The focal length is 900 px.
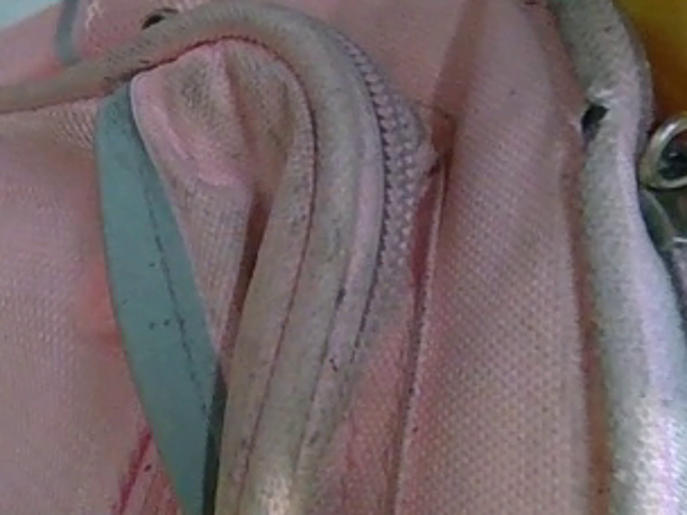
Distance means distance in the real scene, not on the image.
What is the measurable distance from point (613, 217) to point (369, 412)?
33 millimetres

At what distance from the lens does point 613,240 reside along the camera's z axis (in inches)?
3.78

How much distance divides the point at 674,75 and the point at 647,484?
49 mm

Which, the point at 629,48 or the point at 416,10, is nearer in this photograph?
the point at 629,48

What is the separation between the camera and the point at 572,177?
0.102 meters

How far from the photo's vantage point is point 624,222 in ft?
0.317

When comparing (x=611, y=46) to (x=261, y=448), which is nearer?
(x=261, y=448)

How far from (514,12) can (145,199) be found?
5.2cm

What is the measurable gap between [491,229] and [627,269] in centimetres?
1.6

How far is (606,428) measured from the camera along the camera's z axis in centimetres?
8.8

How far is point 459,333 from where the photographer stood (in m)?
0.100

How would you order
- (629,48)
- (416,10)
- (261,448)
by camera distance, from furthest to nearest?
1. (416,10)
2. (629,48)
3. (261,448)

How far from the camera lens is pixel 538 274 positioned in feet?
0.323

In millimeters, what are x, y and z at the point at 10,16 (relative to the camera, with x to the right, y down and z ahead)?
(-161, -117, 415)

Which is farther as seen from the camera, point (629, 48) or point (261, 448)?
point (629, 48)

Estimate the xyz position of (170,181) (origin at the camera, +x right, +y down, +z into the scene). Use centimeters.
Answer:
(-2.2, -1.0, 11.3)

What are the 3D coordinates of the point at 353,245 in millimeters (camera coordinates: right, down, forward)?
(1, -1, 94)

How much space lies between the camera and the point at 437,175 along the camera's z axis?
0.371 feet

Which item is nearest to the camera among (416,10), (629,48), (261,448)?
(261,448)

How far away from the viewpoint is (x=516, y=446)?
9.1cm

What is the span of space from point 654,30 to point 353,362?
0.054m

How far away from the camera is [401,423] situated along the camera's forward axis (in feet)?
0.327
